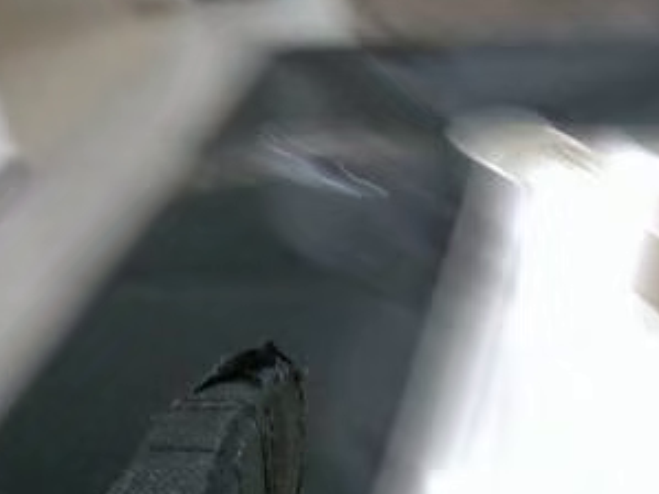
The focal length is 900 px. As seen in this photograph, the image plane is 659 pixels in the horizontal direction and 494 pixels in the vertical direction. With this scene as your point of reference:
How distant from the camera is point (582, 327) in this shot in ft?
1.12

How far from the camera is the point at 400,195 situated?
471 mm

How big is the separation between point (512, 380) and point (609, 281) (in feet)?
0.18

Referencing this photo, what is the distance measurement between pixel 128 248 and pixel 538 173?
0.21 meters

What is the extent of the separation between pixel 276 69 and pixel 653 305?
394 millimetres

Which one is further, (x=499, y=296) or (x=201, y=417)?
(x=499, y=296)

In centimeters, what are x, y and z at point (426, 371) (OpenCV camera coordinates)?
(3.8, 4.9, 34.5)

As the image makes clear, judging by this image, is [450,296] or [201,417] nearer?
[201,417]

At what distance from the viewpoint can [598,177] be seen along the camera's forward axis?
1.296 ft

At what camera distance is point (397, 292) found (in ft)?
1.30

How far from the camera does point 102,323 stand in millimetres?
412

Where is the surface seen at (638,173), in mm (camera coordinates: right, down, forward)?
(135, -32, 380)

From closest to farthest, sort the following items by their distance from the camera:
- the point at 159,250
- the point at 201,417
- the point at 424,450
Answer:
the point at 201,417, the point at 424,450, the point at 159,250

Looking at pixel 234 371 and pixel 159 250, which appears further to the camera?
pixel 159 250

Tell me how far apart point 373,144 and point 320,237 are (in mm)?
106

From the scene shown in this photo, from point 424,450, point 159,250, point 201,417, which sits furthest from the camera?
point 159,250

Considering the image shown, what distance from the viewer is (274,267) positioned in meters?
0.43

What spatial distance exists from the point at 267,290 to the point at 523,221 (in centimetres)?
12.0

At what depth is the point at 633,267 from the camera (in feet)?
1.13

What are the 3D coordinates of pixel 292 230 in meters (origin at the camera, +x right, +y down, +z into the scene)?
(-0.018, -0.008, 0.458)

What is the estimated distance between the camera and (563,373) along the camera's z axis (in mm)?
326

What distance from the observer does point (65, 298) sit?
17.12 inches
